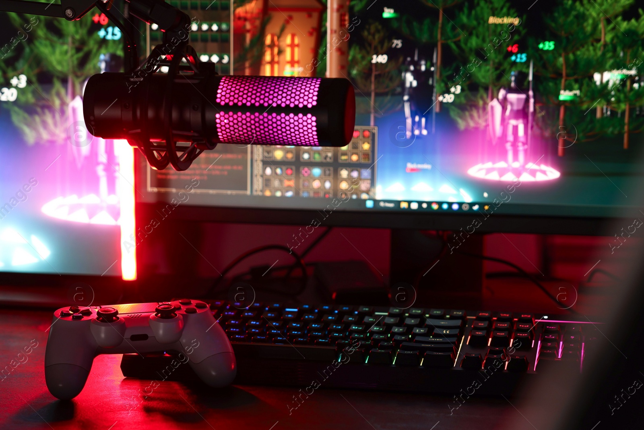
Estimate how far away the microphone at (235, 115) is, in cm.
114.7
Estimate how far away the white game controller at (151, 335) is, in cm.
120.0
